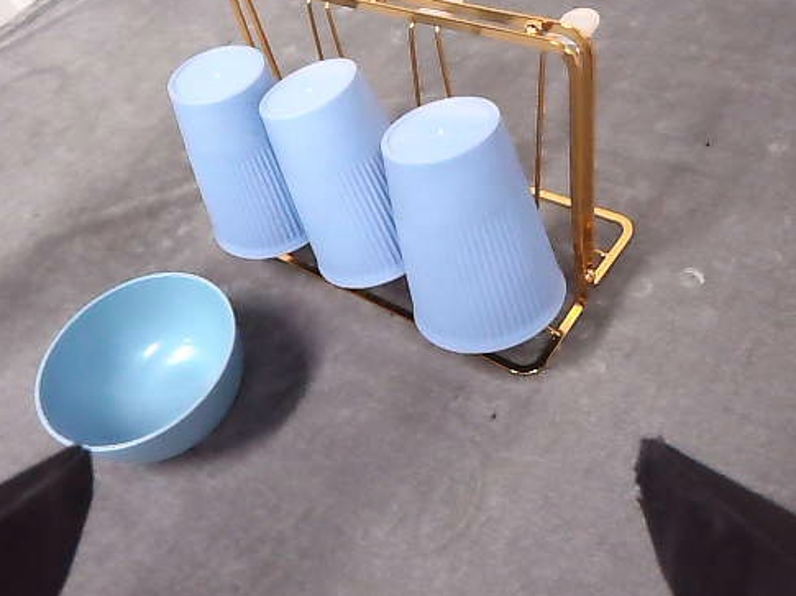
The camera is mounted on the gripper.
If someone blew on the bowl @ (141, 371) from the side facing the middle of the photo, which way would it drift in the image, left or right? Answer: Left
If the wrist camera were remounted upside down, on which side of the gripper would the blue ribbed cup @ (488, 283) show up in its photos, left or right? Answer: Left
